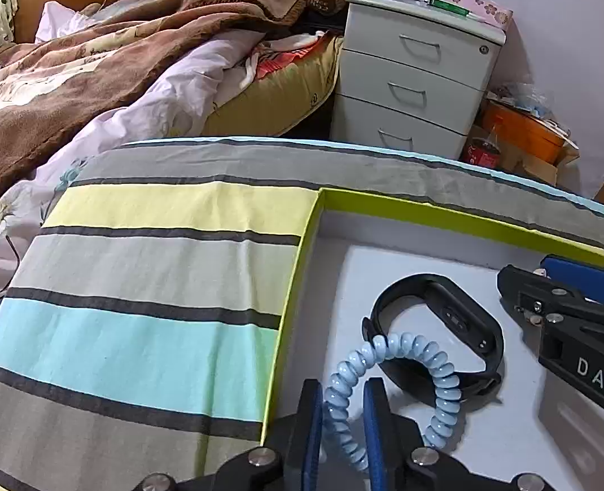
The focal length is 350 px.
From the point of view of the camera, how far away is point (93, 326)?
0.15 metres

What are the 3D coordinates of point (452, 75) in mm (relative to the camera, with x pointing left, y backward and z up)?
(-358, -743, 445)

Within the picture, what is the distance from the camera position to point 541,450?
11.1 cm

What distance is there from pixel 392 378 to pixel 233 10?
0.88 m

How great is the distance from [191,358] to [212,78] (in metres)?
0.56

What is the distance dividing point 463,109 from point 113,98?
79.4 cm

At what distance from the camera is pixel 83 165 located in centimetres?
35.9

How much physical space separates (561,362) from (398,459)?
0.07 meters

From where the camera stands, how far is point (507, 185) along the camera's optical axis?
0.26 metres

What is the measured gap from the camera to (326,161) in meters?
0.25

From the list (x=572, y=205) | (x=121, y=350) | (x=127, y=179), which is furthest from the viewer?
(x=572, y=205)

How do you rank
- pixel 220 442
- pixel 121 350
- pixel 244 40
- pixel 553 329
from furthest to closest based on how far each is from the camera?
pixel 244 40 > pixel 121 350 > pixel 220 442 > pixel 553 329

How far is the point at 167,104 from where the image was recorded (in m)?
0.46

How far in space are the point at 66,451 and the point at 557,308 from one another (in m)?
0.21

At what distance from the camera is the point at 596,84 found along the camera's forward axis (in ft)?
2.70

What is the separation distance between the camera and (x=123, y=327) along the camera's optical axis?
151mm

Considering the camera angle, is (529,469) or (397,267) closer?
(529,469)

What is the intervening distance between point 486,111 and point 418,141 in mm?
310

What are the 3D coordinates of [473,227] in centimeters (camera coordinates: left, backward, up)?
(-9.3, -17.4, 1.2)

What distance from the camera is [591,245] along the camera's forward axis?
222 mm

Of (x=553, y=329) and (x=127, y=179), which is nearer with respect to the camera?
(x=553, y=329)

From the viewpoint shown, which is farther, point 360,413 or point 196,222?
point 196,222

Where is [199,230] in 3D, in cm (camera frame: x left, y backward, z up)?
(6.0, -19.7, 1.0)
